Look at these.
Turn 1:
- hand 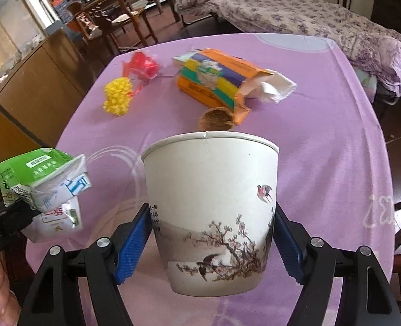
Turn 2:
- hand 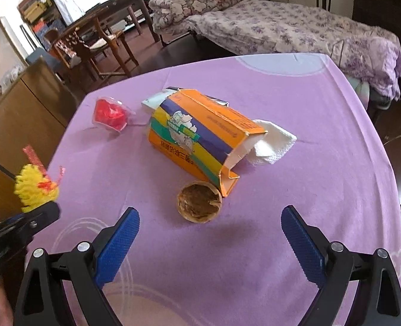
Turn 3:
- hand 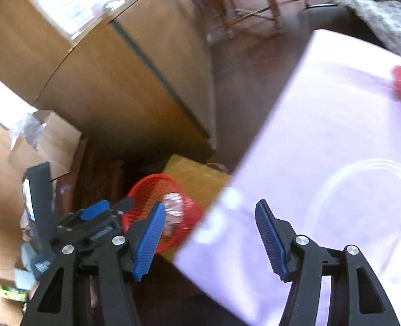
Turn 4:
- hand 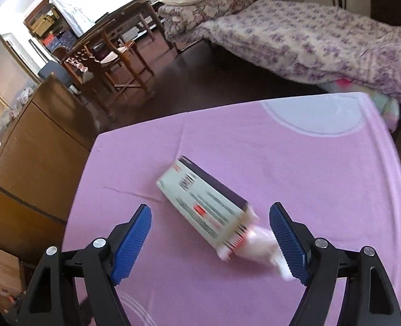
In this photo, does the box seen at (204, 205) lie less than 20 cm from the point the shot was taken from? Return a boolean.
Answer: True
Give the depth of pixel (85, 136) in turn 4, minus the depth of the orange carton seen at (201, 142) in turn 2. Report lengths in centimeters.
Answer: 96.3
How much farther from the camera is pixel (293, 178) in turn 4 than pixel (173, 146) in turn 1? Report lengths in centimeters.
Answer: 6.4
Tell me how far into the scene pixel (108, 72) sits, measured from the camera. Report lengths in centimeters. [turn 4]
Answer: 212.3
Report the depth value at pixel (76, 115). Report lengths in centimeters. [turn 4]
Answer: 108.6
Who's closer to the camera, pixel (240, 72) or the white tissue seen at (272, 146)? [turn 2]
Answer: white tissue seen at (272, 146)
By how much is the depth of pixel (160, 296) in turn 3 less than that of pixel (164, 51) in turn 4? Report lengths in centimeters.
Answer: 106.8
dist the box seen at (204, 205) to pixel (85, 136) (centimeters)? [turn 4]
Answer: 125.6
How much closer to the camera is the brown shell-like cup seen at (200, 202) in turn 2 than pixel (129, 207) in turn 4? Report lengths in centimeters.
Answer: 8.0
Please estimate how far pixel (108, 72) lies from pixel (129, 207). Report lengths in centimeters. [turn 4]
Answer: 263.3
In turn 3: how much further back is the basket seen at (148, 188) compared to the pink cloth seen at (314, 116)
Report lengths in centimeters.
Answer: 32.9
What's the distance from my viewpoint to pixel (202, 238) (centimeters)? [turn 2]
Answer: 13.0
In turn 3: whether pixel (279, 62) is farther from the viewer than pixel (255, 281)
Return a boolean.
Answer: True
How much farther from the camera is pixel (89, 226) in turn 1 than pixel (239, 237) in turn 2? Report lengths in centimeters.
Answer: 4.5
